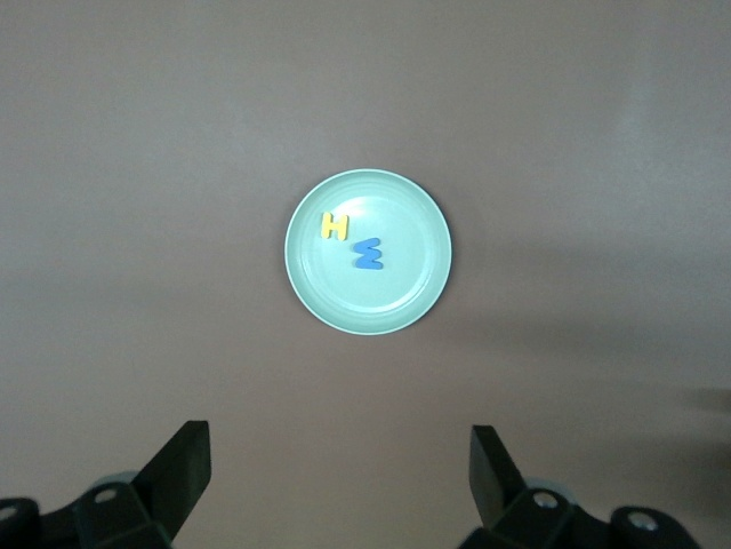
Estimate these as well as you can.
Kindly provide the distance between the spot at [275, 370] and the green plate at [400, 297]. 195 millimetres
At what distance from the camera does the spot at [168, 320] appear? 594 millimetres
what depth is the spot at [50, 151] at 568 millimetres
what is distance of the spot at [649, 165] to the camera 509 millimetres
how far is it the spot at [385, 193] to the spot at [50, 151] 438 millimetres
